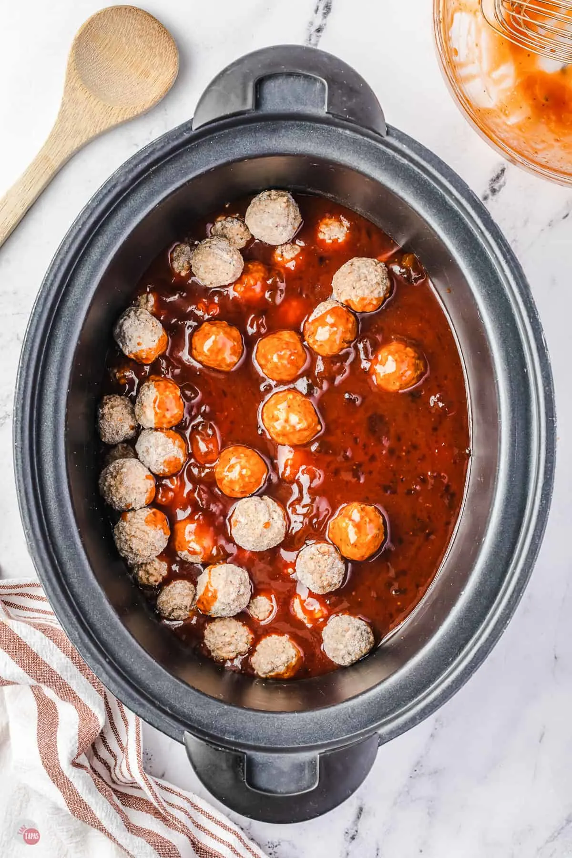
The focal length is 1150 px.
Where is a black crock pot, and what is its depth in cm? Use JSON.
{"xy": [507, 431], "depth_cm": 55.9}
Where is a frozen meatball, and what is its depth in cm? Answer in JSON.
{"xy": [141, 535], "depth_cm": 59.8}
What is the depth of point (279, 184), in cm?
61.1
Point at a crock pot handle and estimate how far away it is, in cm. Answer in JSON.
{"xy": [280, 777], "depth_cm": 55.4}
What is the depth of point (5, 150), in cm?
65.6
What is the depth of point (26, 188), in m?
0.637
